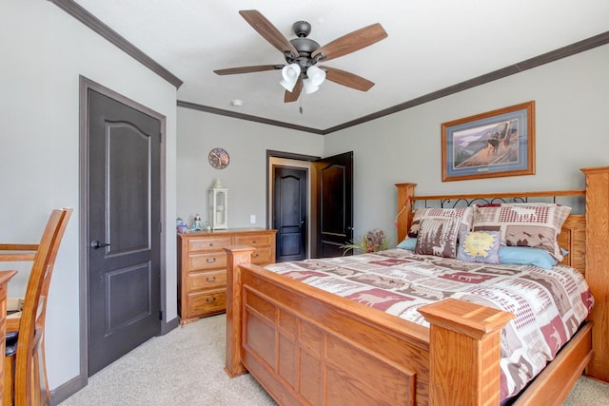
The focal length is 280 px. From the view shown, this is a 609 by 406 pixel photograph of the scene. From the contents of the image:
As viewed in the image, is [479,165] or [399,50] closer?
[399,50]

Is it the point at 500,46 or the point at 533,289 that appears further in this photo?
the point at 500,46

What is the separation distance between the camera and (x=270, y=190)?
4.58 m

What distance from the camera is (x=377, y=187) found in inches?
155

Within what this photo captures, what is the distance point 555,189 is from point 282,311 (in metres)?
2.47

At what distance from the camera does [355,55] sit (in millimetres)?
2480

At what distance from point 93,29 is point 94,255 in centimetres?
164

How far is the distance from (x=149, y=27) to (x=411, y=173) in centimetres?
299

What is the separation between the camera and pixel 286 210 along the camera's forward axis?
16.1ft

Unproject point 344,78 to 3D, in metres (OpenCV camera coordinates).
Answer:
(0.32, -0.98, 2.24)

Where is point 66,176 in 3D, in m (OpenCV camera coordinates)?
(-1.57, -0.18, 1.88)

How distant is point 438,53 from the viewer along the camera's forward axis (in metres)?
2.45

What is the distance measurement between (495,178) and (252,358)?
270 centimetres

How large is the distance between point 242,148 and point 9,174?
265 centimetres

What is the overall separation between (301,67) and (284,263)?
146 centimetres

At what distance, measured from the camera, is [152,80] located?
8.80ft

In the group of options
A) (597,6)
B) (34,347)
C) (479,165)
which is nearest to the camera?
(34,347)

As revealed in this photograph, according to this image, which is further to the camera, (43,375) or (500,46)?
(500,46)

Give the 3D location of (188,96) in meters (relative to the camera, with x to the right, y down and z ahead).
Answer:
(-1.39, -1.28, 3.42)

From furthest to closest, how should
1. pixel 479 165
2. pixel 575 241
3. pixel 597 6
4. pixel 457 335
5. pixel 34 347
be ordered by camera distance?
pixel 479 165, pixel 575 241, pixel 597 6, pixel 34 347, pixel 457 335

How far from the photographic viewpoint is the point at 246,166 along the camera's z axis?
163 inches

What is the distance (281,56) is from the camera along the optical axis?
2.54 m

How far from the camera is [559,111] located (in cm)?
238
